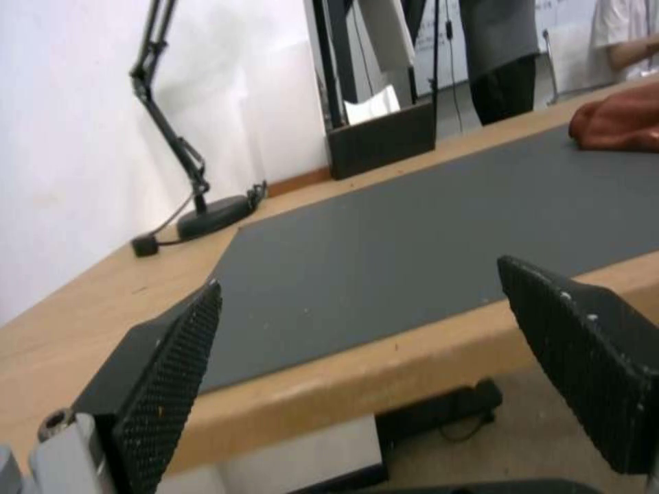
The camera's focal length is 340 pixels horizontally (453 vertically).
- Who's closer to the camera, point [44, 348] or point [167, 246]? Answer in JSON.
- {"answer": "point [44, 348]"}
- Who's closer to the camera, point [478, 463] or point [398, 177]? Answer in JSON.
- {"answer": "point [398, 177]"}
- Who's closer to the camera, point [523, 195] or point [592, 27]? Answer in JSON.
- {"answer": "point [523, 195]"}
